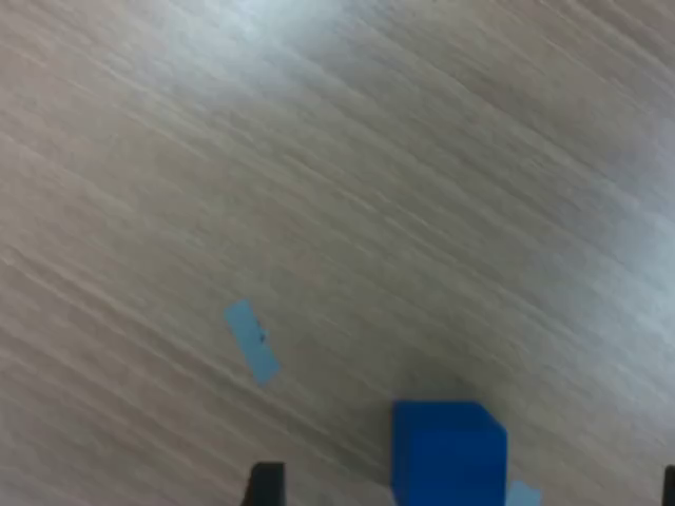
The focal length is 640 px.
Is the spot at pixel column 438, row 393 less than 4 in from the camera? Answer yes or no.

No.

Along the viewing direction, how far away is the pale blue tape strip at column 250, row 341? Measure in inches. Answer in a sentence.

The camera is separated from the pale blue tape strip at column 250, row 341 by 7.2 in.

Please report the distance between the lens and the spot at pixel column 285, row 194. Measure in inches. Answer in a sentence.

The camera sees the spot at pixel column 285, row 194 at a depth of 7.2 in.

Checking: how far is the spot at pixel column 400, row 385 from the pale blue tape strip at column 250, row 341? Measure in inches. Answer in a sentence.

The pale blue tape strip at column 250, row 341 lies at a distance from the spot at pixel column 400, row 385 of about 1.8 in.

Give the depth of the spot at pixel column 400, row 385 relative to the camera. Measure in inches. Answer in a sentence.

Looking through the camera, the spot at pixel column 400, row 385 is about 7.4 in away.

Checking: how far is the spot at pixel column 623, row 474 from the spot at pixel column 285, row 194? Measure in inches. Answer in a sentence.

The actual distance between the spot at pixel column 623, row 474 and the spot at pixel column 285, row 194 is close to 5.1 in.

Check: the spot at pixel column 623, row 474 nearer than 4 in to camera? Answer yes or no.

No.

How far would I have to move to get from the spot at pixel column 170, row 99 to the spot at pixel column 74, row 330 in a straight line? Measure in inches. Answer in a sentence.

Between the spot at pixel column 170, row 99 and the spot at pixel column 74, row 330, the distance is 2.7 in.

